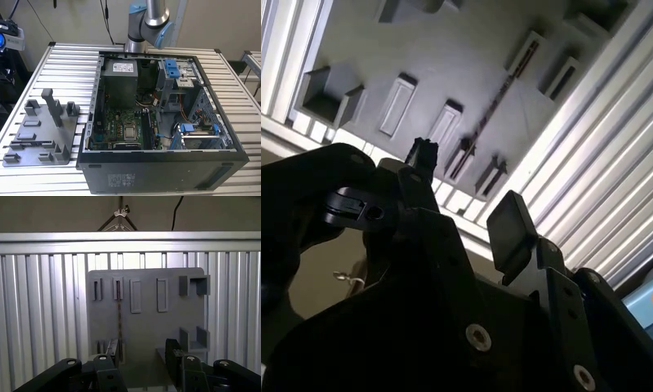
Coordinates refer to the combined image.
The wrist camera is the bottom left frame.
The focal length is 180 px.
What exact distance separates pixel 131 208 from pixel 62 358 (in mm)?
967

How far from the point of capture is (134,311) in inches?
12.20

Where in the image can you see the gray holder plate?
(165, 325)

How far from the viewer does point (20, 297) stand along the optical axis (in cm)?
30.9

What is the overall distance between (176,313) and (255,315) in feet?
0.522

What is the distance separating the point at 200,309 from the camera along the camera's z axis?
329 mm

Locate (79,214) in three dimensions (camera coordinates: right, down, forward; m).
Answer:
(-0.289, -0.446, 1.013)

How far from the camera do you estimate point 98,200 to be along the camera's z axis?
1.017m

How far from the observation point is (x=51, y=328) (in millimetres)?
318

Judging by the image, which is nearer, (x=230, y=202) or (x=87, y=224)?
(x=87, y=224)

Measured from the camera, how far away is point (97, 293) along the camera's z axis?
299 mm

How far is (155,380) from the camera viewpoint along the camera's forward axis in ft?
1.093

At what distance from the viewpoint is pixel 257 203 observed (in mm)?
1137

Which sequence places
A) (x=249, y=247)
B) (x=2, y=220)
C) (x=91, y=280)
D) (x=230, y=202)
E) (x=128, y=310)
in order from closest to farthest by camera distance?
(x=91, y=280) → (x=128, y=310) → (x=249, y=247) → (x=2, y=220) → (x=230, y=202)

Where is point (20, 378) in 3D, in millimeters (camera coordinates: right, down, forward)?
(-198, 152, 319)

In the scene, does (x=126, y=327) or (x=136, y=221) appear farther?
(x=136, y=221)

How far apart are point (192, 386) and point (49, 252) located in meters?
0.303

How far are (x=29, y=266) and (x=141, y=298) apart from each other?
0.664 feet
